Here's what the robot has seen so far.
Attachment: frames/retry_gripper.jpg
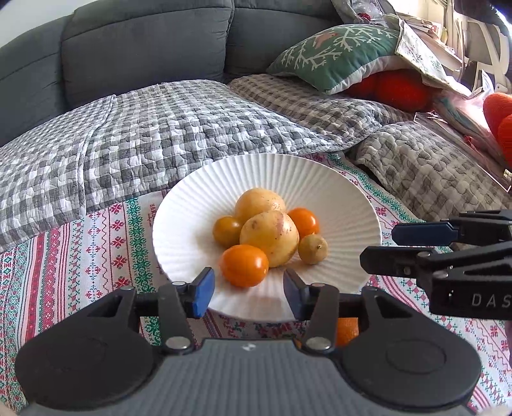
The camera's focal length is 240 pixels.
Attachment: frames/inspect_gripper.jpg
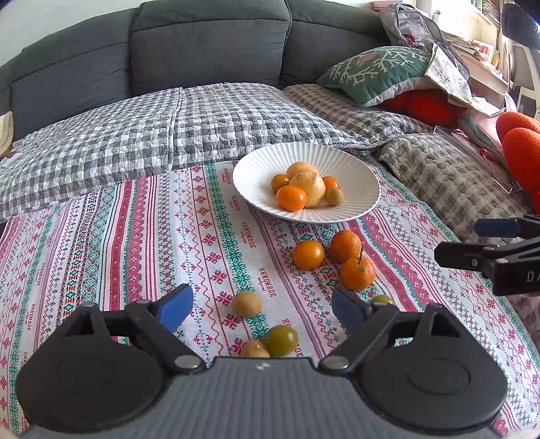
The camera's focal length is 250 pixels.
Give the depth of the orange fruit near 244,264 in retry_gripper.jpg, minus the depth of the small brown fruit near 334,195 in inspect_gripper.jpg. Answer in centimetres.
-15.5 centimetres

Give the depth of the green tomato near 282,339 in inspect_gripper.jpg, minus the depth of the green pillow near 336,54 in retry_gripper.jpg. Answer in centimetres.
-18.5 centimetres

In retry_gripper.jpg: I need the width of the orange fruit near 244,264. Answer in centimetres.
3.5 centimetres

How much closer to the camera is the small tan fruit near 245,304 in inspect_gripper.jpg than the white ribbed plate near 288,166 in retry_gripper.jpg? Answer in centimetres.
5.7 centimetres

